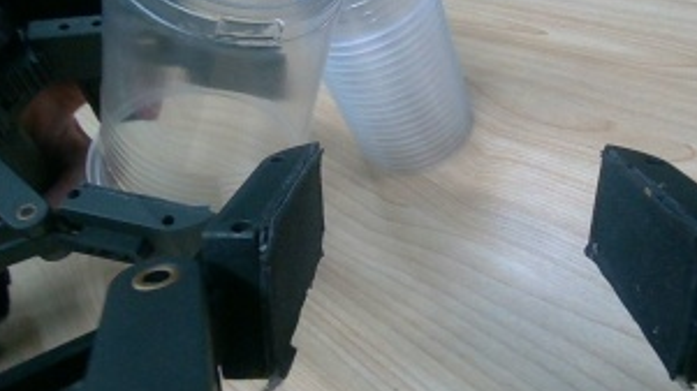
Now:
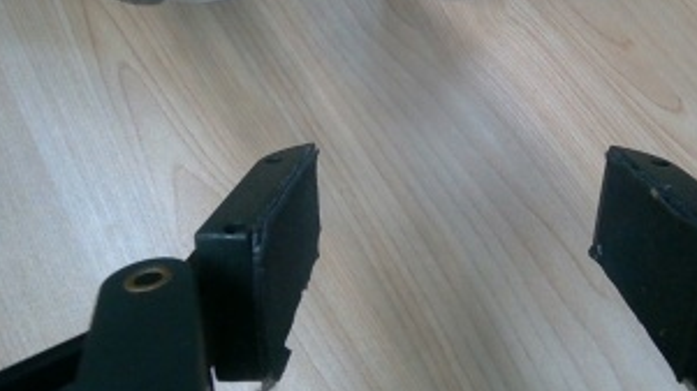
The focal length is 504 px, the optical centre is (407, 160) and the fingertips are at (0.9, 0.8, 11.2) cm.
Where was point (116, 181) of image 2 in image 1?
out of view
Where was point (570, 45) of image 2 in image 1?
[557, 152]
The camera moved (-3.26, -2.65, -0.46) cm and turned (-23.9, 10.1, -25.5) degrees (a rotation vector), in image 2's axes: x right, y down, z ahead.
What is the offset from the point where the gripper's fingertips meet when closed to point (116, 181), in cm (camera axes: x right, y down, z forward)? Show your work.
Same point in image 1: out of view, so can't triangulate
Depth by eye ≈ 21.5 cm
Right of the camera = (x - centre x) × depth / focal length = (116 - 407) × 21.5 / 504 = -12.4 cm
Down from the camera = (y - centre y) × depth / focal length = (181 - 160) × 21.5 / 504 = 0.9 cm
Offset = (right, down, depth) - fingertips = (-12.4, 0.9, 21.5) - (0.9, 0.8, 11.2) = (-13.3, 0.1, 10.3) cm
Between the fingers? no
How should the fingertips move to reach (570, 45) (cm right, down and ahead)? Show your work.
Same point in image 1: (557, 152)
Lens distortion: small
With the camera's turn undone = (557, 152) rotated by (23.9, -10.1, 25.5) degrees = (509, -10)
Disparity in x = 509 - 570 = -61 px
Pixels from centre = 509 - 407 = 102 px
Depth = (focal length × move right - pixels from centre × move ahead) / disparity = (504 × (-3.26) - 102 × (-0.46)) / (-61) = (-1643.04 - (-46.92)) / (-61) = -1596.12 / (-61) = 26.2 cm
Right of the camera = (x - centre x) × depth / focal length = (570 - 407) × 26.2 / 504 = 8.5 cm
Down from the camera = (y - centre y) × depth / focal length = (45 - 160) × 26.2 / 504 = -6.0 cm
Offset = (right, down, depth) - fingertips = (8.5, -6.0, 26.2) - (0.9, 0.8, 11.2) = (7.6, -6.8, 15.0) cm
Between the fingers? no
